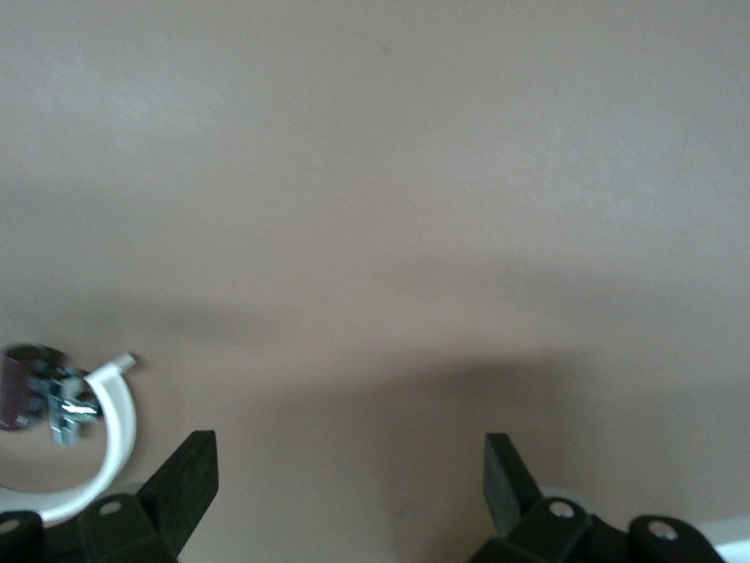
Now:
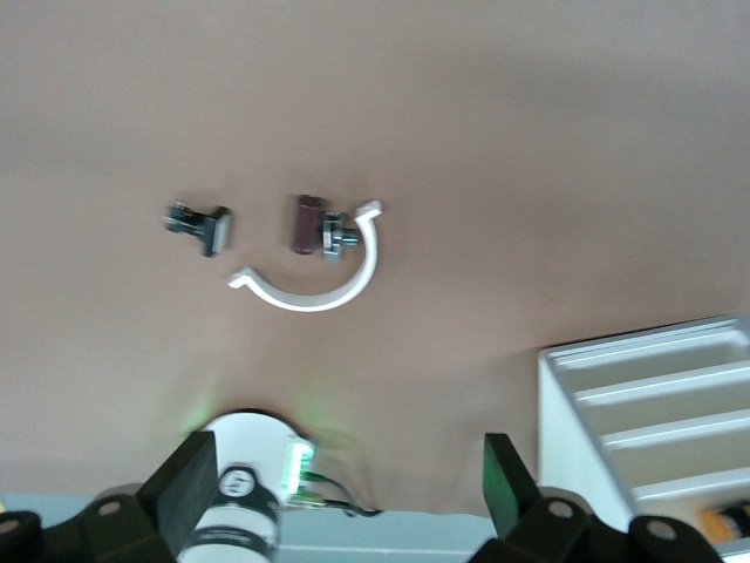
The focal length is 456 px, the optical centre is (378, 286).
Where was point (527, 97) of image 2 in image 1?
[323, 223]
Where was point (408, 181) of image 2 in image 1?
[174, 328]
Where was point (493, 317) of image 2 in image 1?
[326, 532]
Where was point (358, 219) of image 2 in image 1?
[91, 382]
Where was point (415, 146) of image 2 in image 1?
[179, 281]
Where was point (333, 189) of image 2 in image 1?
[68, 336]
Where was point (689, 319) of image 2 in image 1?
hidden
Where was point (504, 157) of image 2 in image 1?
[304, 300]
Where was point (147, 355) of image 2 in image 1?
out of view
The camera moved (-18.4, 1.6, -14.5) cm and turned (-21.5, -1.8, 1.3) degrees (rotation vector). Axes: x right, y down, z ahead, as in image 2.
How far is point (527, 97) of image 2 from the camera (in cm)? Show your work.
Match in image 1: (323, 223)
Lens distortion: small
Without the rotation = (323, 223) rotated by (21.5, 1.8, -1.3) degrees = (327, 31)
Shift in x = 327 - 527 = -200 px
Pixels from centre = 327 - 378 = -51 px
Depth = (focal length * move right - pixels from centre * move ahead) / shift = (456 * (-18.4) - (-51) * (-14.5)) / (-200) = (-8390.4 - 739.5) / (-200) = -9129.9 / (-200) = 45.6 cm
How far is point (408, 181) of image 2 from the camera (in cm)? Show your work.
Match in image 1: (174, 328)
Lens distortion: small
Without the rotation = (174, 328) rotated by (21.5, 1.8, -1.3) degrees = (183, 159)
Shift in x = 183 - 408 = -225 px
Pixels from centre = 183 - 378 = -195 px
Depth = (focal length * move right - pixels from centre * move ahead) / shift = (456 * (-18.4) - (-195) * (-14.5)) / (-225) = (-8390.4 - 2827.5) / (-225) = -11217.9 / (-225) = 49.9 cm
